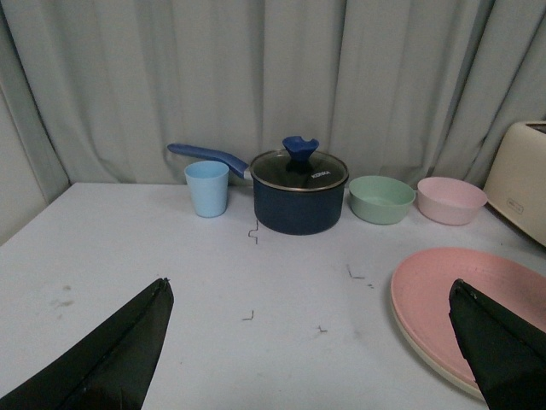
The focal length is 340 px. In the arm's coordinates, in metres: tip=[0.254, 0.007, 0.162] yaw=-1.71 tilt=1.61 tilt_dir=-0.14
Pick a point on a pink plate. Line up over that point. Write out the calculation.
Pink plate: at (438, 290)
Spot straight below the gripper: below the image
Gap right in the image ≈ 0.223 m
Gap up in the image ≈ 0.268 m
Image right, in the arm's axes = (cos(yaw), sin(yaw)) = (cos(-1.71), sin(-1.71)) = (-0.139, -0.990)
Image up, in the arm's axes = (-sin(yaw), cos(yaw)) = (0.990, -0.139)
Move = gap right × image right + gap up × image up = 0.223 × (-0.139, -0.990) + 0.268 × (0.990, -0.139) = (0.234, -0.258) m
New position = tip + move = (0.254, 0.007) + (0.234, -0.258) = (0.488, -0.251) m
Distance to move = √(0.234² + (-0.258)²) = 0.348 m
Lined up already (within 0.02 m)? 0.348 ≥ 0.02, so no
